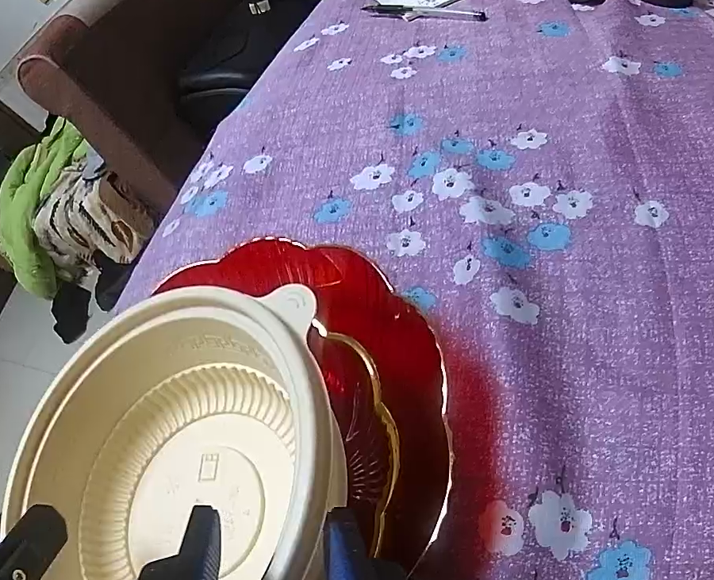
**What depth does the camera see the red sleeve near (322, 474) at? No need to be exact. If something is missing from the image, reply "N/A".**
N/A

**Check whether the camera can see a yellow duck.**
no

**Between the surface at (137, 378) and the surface at (384, 547), how far is it? No need to be exact.**
0.12 metres

**Are the camera and the purple flowered cloth near (648, 243) less than 0.085 metres apart? If something is missing from the image, reply "N/A".**
no

